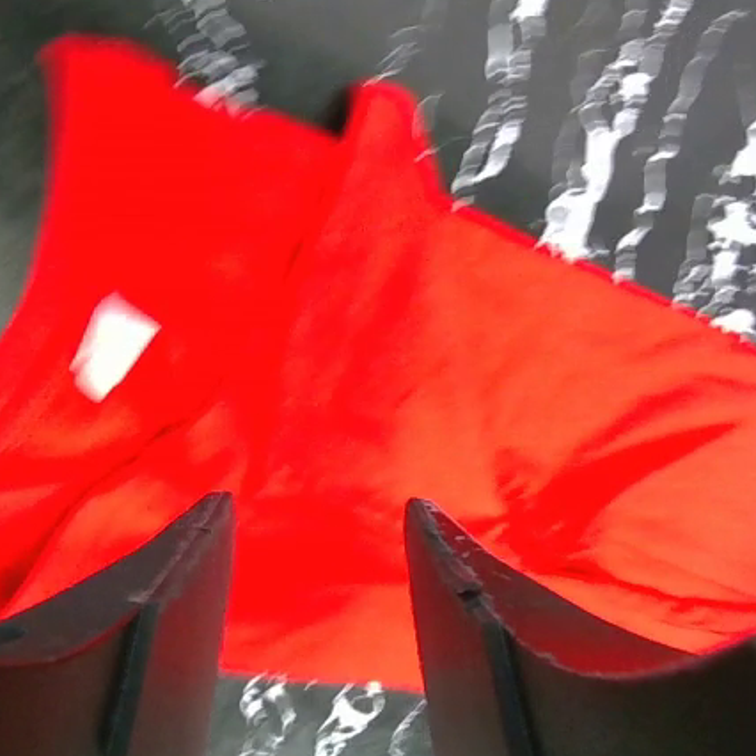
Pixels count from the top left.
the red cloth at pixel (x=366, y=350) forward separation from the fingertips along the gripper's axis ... 0.12 m
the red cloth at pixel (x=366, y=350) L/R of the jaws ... right
